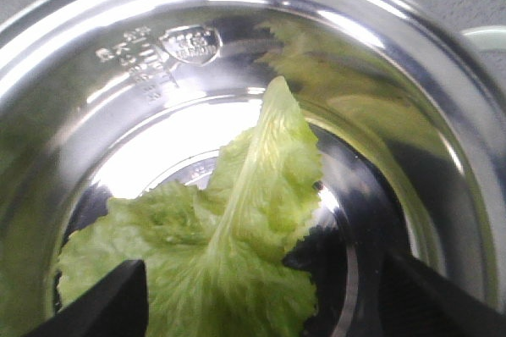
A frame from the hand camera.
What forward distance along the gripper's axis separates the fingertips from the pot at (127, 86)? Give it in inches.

The pot at (127, 86) is 5 in ahead.

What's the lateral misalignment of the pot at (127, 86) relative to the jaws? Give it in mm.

It comes to 67 mm left.

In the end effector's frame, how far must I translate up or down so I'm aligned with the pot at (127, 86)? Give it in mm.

Move the gripper 35 mm up.

